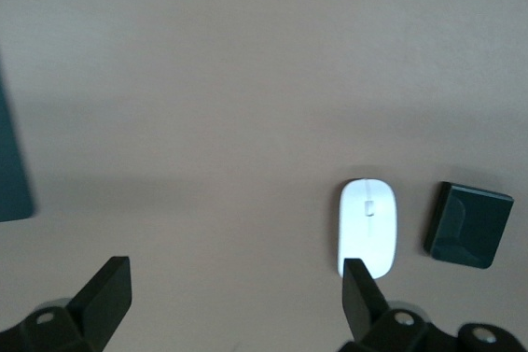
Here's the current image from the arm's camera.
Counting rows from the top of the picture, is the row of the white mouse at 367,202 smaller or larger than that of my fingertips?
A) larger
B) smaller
B
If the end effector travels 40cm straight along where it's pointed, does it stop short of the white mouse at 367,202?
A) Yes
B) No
B
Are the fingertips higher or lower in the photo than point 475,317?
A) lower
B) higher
B
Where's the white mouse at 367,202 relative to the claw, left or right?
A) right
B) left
A
